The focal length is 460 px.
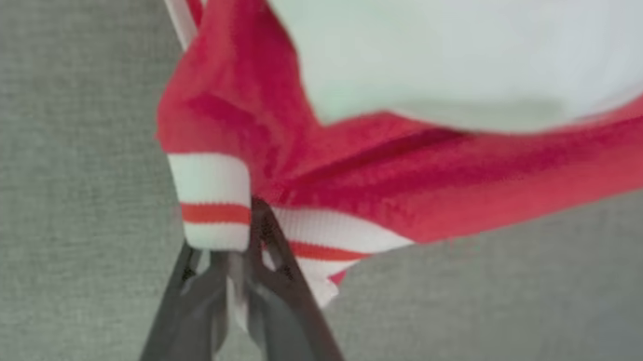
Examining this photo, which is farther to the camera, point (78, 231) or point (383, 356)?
point (383, 356)

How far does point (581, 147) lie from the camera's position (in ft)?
0.50

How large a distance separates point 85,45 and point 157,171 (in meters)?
0.04

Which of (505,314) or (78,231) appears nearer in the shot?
(78,231)

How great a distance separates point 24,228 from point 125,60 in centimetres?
5.8

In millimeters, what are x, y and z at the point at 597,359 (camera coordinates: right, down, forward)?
(106, 69, 201)

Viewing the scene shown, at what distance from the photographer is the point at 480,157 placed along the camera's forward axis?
142 mm

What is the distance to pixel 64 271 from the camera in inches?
5.15

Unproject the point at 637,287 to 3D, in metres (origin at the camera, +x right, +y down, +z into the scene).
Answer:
(0.113, 0.038, 0.188)

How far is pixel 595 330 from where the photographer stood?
0.19 meters

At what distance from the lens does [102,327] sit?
0.468 ft

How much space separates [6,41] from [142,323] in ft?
0.31

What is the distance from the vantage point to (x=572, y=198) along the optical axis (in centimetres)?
15.5

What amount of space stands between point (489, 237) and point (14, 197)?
0.486 ft

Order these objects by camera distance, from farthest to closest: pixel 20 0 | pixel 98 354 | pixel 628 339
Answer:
pixel 628 339 → pixel 98 354 → pixel 20 0

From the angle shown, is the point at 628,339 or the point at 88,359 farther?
the point at 628,339

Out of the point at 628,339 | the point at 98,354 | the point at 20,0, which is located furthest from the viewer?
the point at 628,339

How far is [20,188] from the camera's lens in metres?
0.12

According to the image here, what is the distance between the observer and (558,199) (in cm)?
15.3

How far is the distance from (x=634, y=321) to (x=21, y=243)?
0.717 feet

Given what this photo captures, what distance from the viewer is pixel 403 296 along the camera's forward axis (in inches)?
6.46

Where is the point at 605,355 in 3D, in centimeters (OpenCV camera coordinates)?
(10.9, 6.8, 20.1)

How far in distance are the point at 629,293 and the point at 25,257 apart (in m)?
0.21
